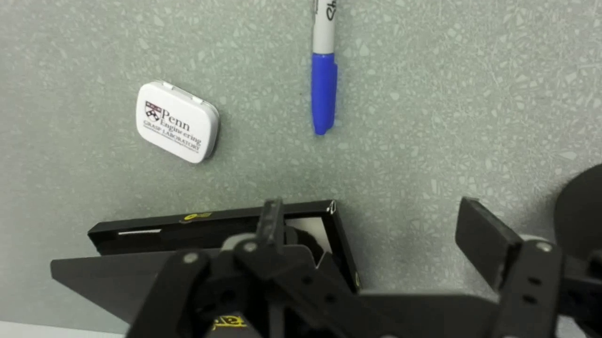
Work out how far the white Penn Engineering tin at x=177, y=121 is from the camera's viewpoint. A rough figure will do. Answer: 25 cm.
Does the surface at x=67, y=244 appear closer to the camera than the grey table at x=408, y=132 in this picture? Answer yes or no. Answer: No.
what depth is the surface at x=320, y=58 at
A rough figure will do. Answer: 20 cm.
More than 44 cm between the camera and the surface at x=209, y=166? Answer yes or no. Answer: No.
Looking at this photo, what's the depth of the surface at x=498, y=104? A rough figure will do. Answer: 19 cm.
